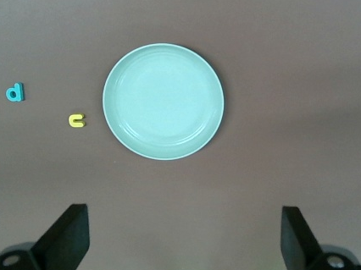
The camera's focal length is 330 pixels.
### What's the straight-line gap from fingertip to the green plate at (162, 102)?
Around 40.5 centimetres, I'd say.

